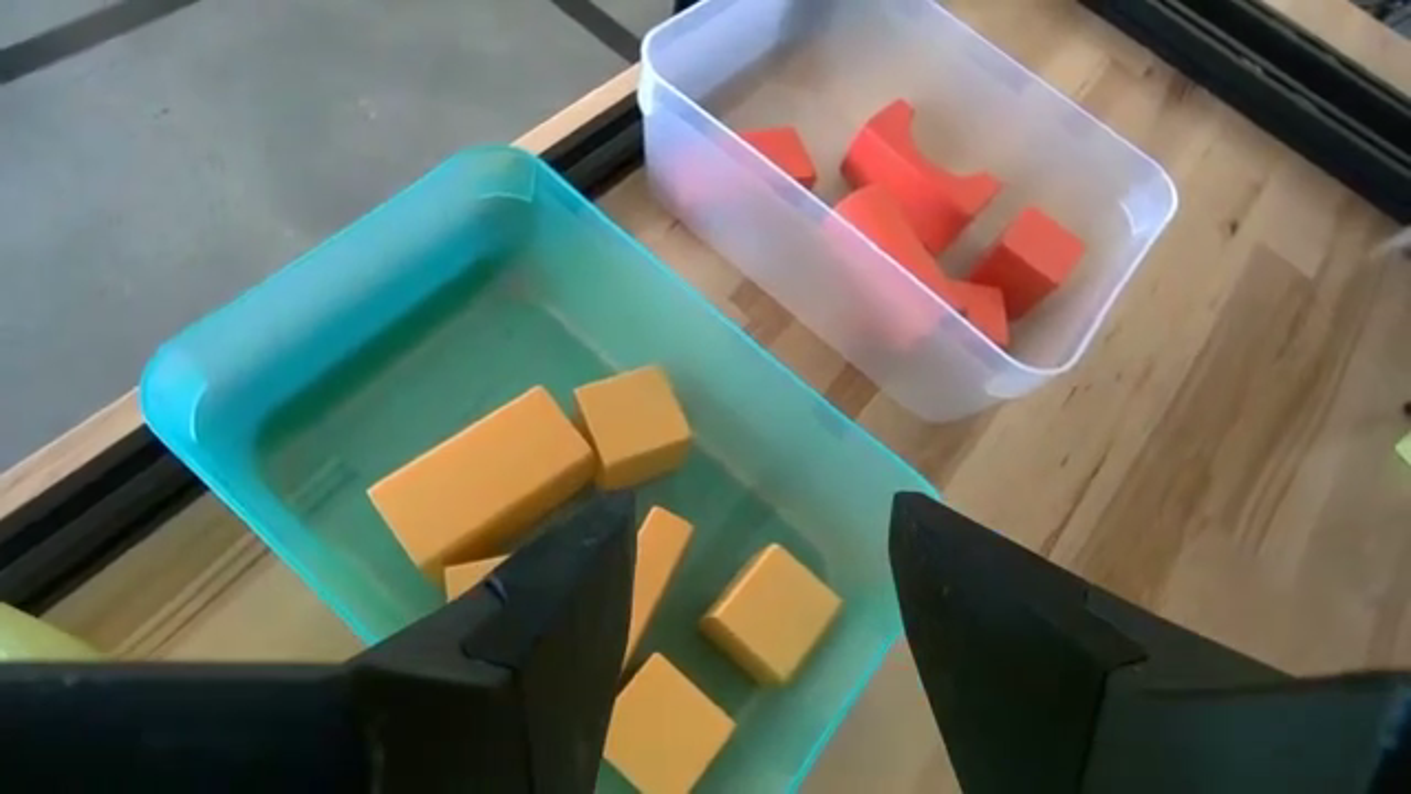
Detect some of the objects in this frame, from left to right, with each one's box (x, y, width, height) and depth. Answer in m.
1. teal plastic bin: [141, 148, 789, 644], 0.263 m
2. orange block: [368, 386, 227, 185], 0.208 m
3. orange block: [575, 366, 117, 124], 0.226 m
4. orange block: [604, 653, 130, 141], 0.192 m
5. clear plastic bin: [639, 0, 538, 421], 0.306 m
6. orange block: [701, 545, 141, 141], 0.211 m
7. orange block: [739, 126, 79, 64], 0.306 m
8. red block: [825, 190, 121, 163], 0.248 m
9. orange block: [842, 99, 159, 155], 0.297 m
10. orange block: [970, 207, 115, 111], 0.294 m

